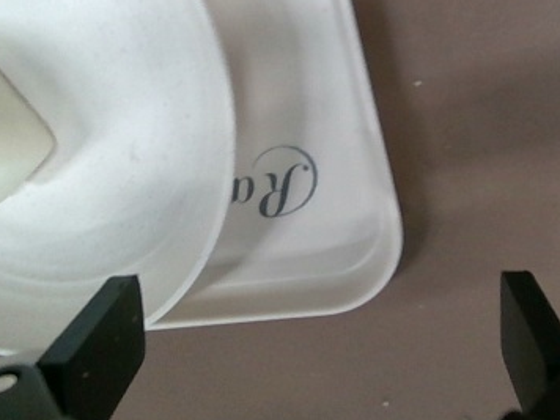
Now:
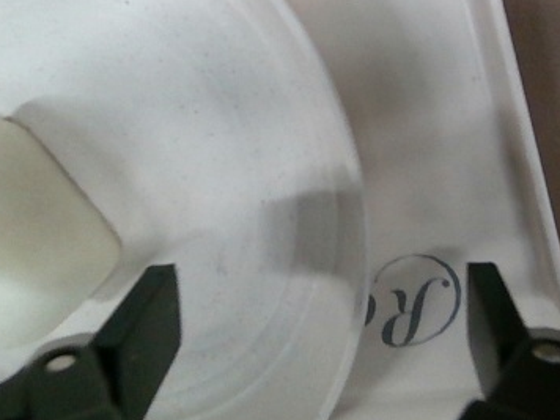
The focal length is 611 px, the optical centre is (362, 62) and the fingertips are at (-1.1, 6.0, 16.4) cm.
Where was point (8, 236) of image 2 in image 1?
out of view
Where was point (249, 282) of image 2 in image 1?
[155, 167]
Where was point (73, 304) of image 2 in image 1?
[14, 183]
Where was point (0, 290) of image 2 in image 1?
out of view
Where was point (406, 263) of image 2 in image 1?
[276, 152]
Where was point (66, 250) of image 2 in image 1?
[8, 139]
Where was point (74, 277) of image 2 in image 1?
[15, 161]
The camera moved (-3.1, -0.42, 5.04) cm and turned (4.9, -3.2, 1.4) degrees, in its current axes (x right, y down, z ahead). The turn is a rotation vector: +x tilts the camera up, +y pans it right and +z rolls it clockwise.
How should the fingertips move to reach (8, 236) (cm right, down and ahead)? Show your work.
In image 1: out of view, so can't triangulate
Depth ~ 15.8 cm
Right of the camera ~ -9.3 cm
Down from the camera ~ 4.6 cm
Offset = (right, down, depth) - fingertips = (-9.3, 4.6, 15.8) - (-1.1, 6.0, 16.4) = (-8.2, -1.4, -0.6) cm
Is that point where the fingertips would close? no
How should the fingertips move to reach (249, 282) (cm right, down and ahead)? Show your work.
In image 1: (155, 167)
Lens distortion: small
Corrected for the turn = (155, 167) rotated by (-4.9, 3.2, -1.4) degrees = (192, 224)
Disparity in y = 224 - 282 = -58 px
Pixels from centre = 224 - 62 = 162 px
Depth = (focal length * move down - pixels from centre * move ahead) / disparity = (611 * (-0.42) - 162 * 5.04) / (-58) = (-256.62 - 816.48) / (-58) = -1073.1 / (-58) = 18.5 cm
Right of the camera = (x - centre x) * depth / focal length = (249 - 362) * 18.5 / 611 = -3.4 cm
Down from the camera = (y - centre y) * depth / focal length = (282 - 62) * 18.5 / 611 = 6.7 cm
Offset = (right, down, depth) - fingertips = (-3.4, 6.7, 18.5) - (-1.1, 6.0, 16.4) = (-2.3, 0.7, 2.1) cm
Is that point where the fingertips would close? no
